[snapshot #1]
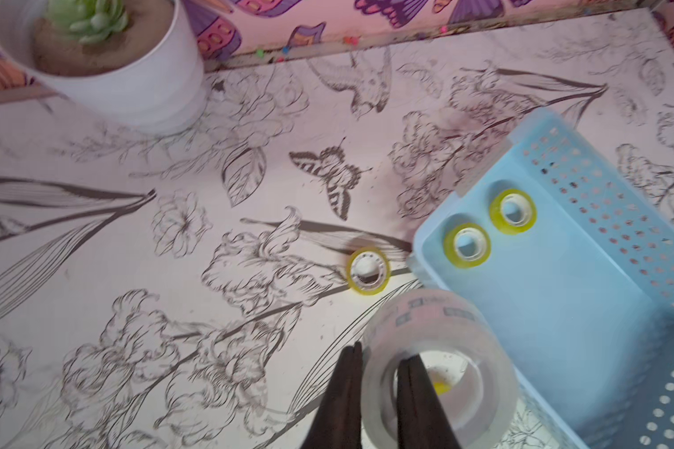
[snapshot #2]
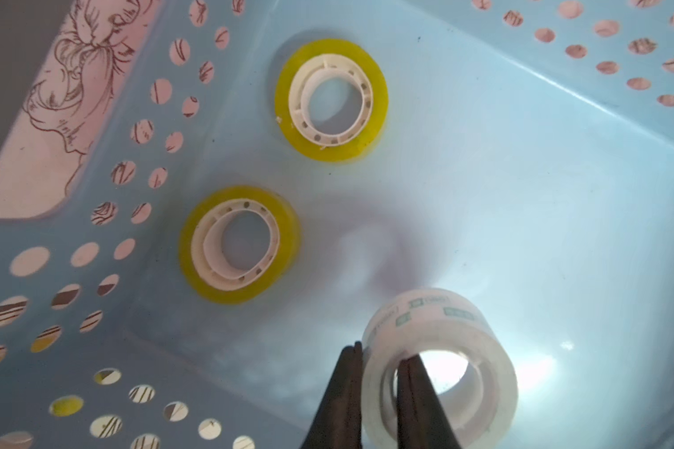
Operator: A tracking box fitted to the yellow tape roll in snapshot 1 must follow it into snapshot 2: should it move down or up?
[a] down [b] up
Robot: [b] up
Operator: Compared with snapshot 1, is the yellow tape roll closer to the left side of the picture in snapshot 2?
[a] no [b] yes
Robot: [b] yes
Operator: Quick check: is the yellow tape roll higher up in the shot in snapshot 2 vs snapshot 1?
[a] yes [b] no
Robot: [a] yes
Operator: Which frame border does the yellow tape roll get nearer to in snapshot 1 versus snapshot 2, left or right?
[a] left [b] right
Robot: [b] right
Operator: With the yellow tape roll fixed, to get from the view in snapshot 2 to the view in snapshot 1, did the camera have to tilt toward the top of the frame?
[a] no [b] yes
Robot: [b] yes
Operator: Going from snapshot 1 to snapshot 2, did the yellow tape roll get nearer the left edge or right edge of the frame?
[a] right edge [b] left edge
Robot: [b] left edge
